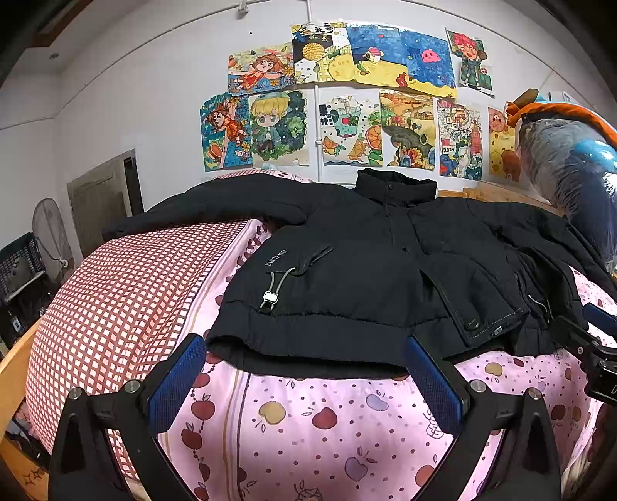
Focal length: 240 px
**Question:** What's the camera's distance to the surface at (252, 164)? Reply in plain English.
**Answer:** Around 979 mm.

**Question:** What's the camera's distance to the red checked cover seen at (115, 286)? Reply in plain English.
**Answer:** Around 226 mm.

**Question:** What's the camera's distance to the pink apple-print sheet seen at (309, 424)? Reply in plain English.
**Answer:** Around 148 mm.

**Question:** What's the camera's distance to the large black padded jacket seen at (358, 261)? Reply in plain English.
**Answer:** Around 286 mm.

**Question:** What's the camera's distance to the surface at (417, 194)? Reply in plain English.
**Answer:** Around 605 mm.

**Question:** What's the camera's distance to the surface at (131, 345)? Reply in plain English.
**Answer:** Around 186 mm.

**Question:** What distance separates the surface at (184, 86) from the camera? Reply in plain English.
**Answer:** Estimated at 815 mm.

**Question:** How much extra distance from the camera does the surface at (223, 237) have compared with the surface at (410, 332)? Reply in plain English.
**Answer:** It's 163 mm deeper.

